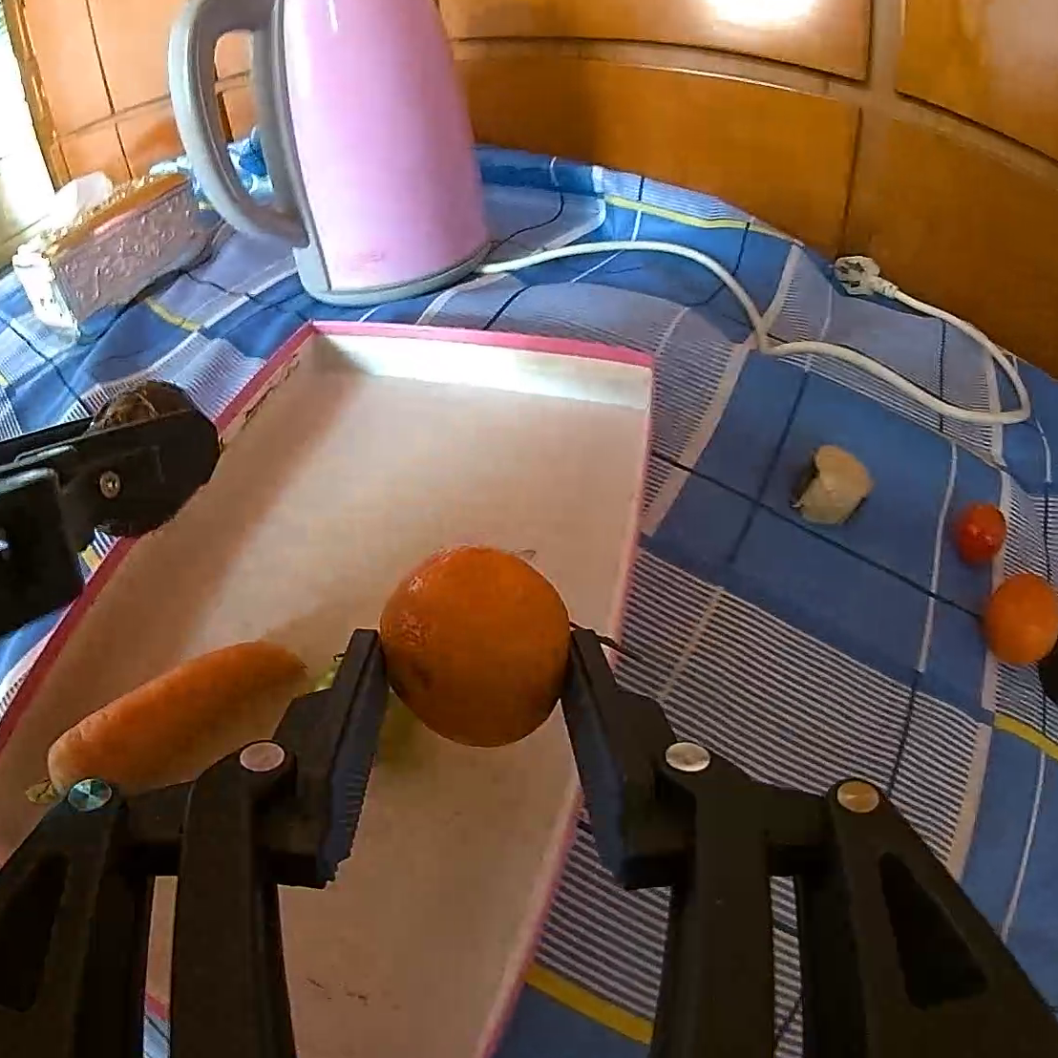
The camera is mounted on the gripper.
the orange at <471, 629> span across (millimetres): 35
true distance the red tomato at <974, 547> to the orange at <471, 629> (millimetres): 246
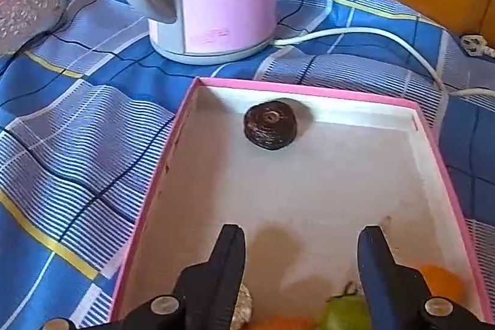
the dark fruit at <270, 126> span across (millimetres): 39
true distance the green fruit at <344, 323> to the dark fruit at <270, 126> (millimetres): 150
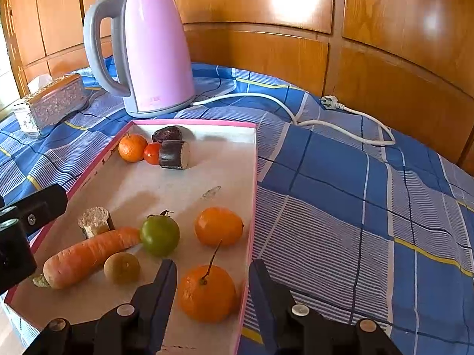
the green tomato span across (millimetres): 33
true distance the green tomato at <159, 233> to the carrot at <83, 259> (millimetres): 68
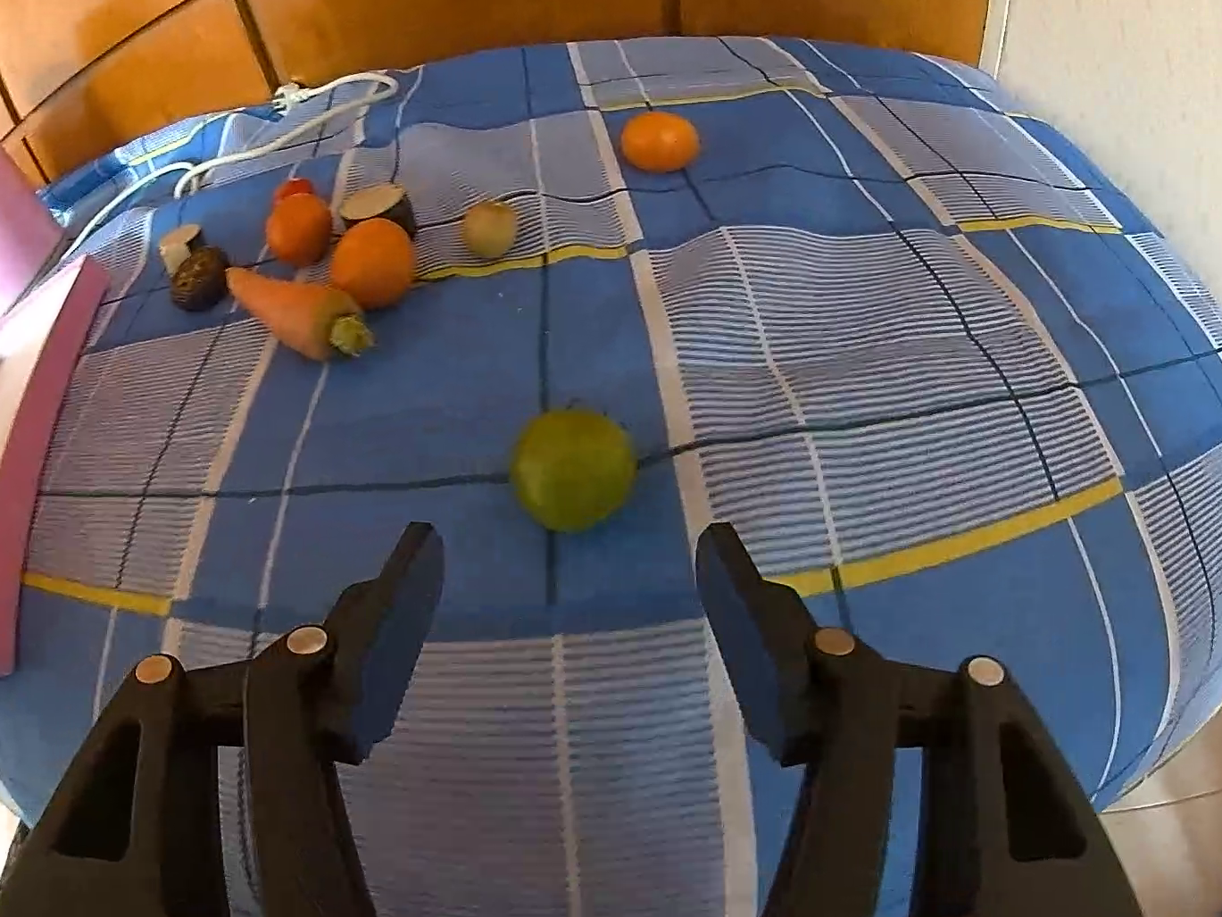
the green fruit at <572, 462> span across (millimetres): 33
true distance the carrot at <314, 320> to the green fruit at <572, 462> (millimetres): 123
